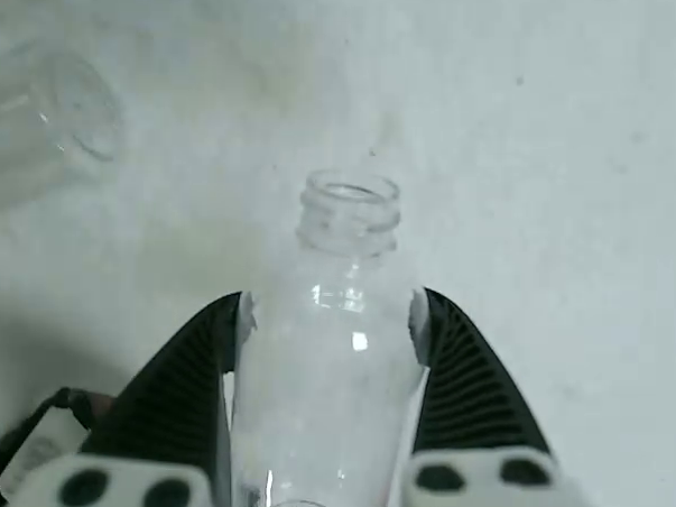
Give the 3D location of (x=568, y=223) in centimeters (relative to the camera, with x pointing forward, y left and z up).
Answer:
(18.2, -8.3, 1.1)

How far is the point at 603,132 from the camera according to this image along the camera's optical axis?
167 millimetres

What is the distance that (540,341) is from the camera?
20.5cm

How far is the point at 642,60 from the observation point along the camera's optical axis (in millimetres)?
157

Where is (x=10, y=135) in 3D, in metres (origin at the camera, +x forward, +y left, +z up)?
(0.179, 0.115, 0.042)

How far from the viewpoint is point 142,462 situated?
7.8 cm

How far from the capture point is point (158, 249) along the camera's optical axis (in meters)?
0.196

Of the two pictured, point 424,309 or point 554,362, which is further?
point 554,362

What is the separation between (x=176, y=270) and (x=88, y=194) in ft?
0.138

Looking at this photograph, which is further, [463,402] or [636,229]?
[636,229]

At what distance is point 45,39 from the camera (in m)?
0.165

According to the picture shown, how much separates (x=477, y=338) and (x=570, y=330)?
10.7 cm

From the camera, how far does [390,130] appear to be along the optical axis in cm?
17.1

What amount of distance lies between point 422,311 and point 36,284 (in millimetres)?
162

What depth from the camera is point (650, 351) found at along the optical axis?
20.4 centimetres

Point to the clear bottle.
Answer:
(344, 243)

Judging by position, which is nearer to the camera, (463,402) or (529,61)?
(463,402)

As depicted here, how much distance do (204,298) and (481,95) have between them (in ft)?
0.422
